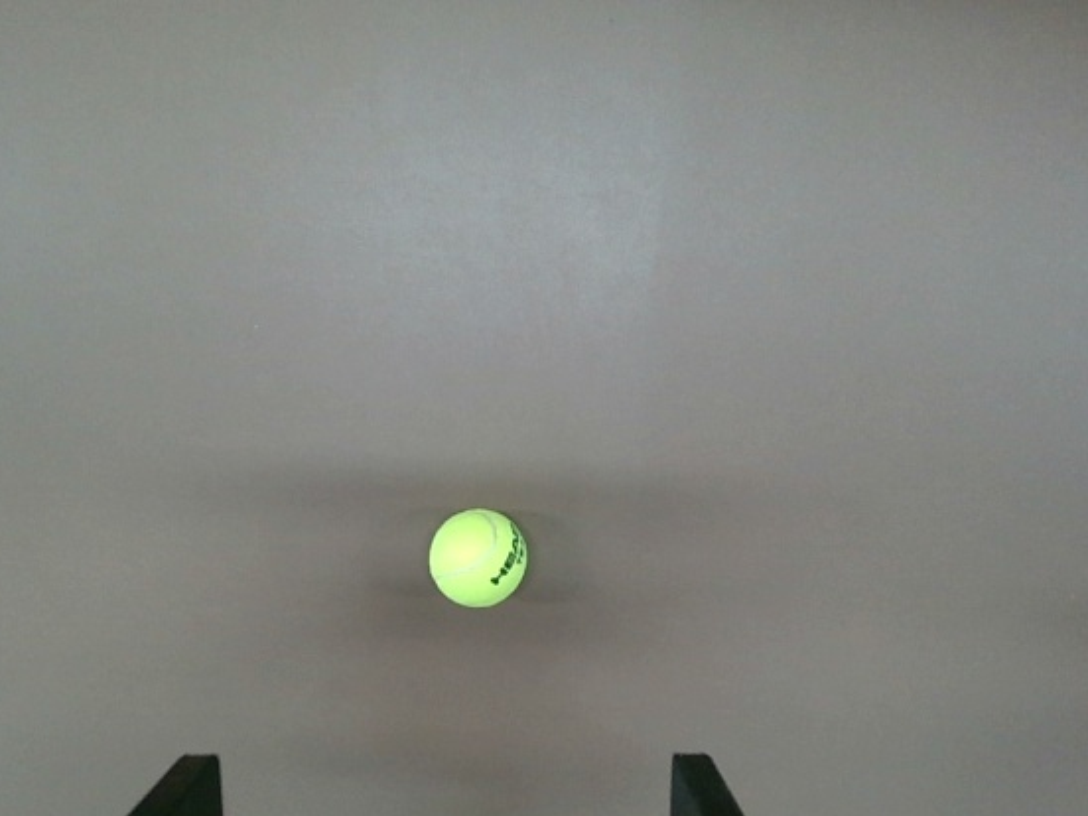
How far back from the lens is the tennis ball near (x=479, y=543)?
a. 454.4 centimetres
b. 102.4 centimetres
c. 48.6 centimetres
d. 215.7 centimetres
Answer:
c
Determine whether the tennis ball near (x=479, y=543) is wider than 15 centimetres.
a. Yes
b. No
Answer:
b
